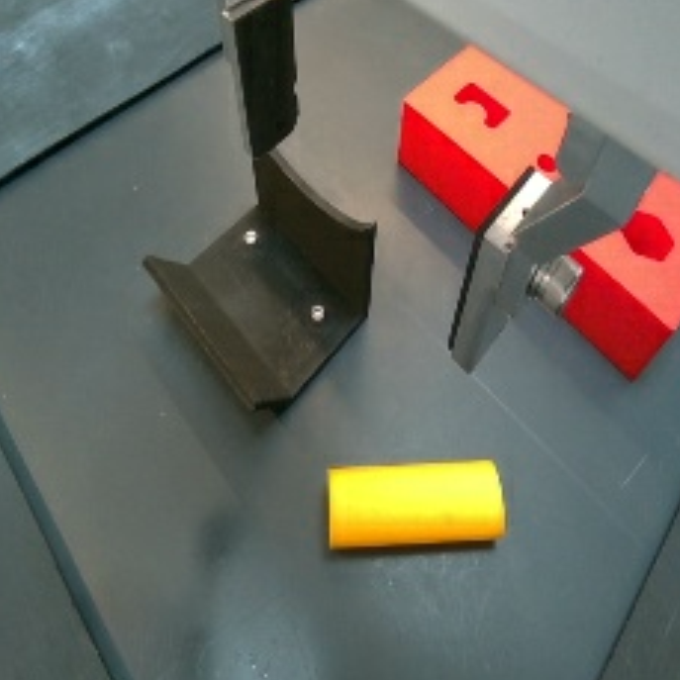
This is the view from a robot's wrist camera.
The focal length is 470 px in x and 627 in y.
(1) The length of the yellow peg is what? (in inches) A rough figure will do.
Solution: 4 in
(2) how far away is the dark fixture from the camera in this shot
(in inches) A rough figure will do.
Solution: 13 in
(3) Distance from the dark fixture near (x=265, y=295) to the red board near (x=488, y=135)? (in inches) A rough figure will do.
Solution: 8 in
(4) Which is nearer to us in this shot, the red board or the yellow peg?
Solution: the yellow peg
